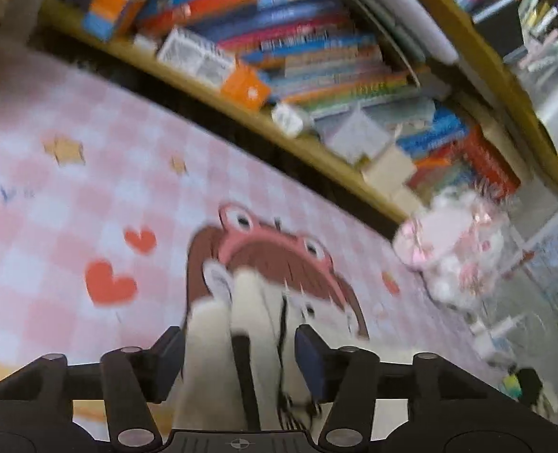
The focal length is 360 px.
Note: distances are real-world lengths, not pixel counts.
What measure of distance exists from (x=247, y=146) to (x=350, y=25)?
0.727 feet

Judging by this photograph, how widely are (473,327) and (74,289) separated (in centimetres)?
61.6

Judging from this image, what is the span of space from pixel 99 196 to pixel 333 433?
230 mm

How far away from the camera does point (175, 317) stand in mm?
207

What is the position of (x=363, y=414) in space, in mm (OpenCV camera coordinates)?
(19, 40, 67)

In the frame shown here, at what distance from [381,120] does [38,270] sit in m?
0.49

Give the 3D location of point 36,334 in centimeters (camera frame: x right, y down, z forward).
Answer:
(-12.0, 5.3, 14.1)

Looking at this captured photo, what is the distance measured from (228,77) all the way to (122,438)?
1.358 feet

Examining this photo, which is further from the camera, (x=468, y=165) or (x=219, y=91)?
(x=468, y=165)

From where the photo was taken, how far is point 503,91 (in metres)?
0.45

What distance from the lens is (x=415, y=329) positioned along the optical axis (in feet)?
1.35

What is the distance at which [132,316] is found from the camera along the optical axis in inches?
7.39

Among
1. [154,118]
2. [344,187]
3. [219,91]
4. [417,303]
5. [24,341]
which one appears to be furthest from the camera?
[344,187]

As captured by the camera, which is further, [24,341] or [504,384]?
[504,384]

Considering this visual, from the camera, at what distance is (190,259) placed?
0.820ft

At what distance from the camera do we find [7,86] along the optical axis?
9.32 inches

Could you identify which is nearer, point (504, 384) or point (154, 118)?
point (154, 118)

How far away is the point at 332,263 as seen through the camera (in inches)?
15.03

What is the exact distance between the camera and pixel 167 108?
40.2 centimetres

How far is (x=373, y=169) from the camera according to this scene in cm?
53.4

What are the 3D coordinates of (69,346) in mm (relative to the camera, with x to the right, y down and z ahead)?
(-105, 60, 149)

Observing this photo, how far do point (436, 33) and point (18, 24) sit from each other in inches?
18.87

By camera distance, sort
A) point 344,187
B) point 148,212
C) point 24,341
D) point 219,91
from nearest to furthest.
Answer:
point 24,341
point 148,212
point 219,91
point 344,187
